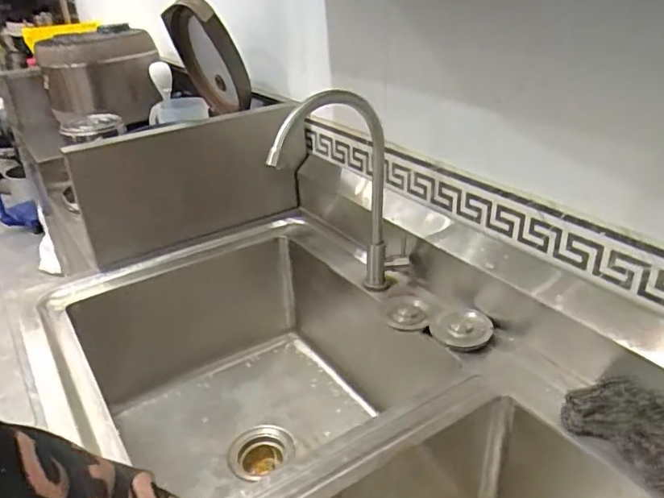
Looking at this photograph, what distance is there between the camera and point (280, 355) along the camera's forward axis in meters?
1.12

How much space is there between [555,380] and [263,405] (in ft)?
1.74

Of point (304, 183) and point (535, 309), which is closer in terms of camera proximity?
point (535, 309)

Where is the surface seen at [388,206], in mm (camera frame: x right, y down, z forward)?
(97, -73, 955)

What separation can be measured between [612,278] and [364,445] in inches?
13.83

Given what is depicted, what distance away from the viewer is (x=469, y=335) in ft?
2.46

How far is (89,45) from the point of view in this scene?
1.61 metres

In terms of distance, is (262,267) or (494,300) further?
(262,267)

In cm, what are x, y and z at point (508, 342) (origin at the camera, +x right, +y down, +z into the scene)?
(23.9, 12.6, 74.4)

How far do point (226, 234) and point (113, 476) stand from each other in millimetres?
812

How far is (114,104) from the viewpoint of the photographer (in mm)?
1616

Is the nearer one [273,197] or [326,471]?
[326,471]

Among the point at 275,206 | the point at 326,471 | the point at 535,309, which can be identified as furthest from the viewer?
the point at 275,206

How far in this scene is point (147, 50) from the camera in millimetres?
1602

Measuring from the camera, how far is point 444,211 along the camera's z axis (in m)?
0.85

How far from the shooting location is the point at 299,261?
106.6 centimetres

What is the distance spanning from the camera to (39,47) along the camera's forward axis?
4.822 ft

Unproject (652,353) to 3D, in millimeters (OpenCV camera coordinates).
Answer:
(356, 116, 613)

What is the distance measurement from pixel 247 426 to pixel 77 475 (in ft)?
2.48

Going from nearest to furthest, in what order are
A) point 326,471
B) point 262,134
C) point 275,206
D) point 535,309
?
point 326,471 → point 535,309 → point 262,134 → point 275,206

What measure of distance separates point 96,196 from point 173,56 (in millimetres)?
638

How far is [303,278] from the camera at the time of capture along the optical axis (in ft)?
3.56

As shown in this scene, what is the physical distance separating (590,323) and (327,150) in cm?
60.8
